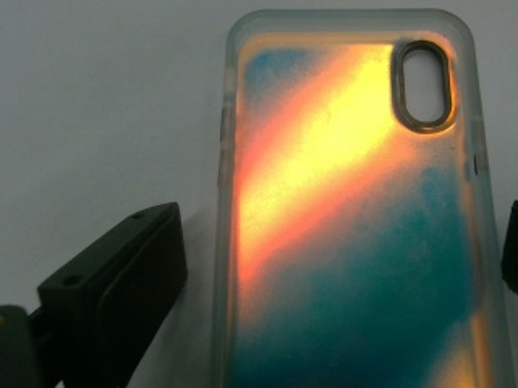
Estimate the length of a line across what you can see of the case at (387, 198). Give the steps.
Real size: about 8.8 cm
Edges: (219, 198), (491, 198)
Size in the image = 491 - 219 = 272 px
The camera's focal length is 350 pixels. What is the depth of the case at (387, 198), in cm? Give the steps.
Distance = focal length * real size / size in the image = 350 * 8.8 / 272 = 11.3 cm
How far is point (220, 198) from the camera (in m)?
0.112
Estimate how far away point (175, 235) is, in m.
0.083
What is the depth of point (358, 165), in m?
0.115
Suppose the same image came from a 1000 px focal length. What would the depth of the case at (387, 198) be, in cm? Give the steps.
Distance = focal length * real size / size in the image = 1000 * 8.8 / 272 = 32.4 cm
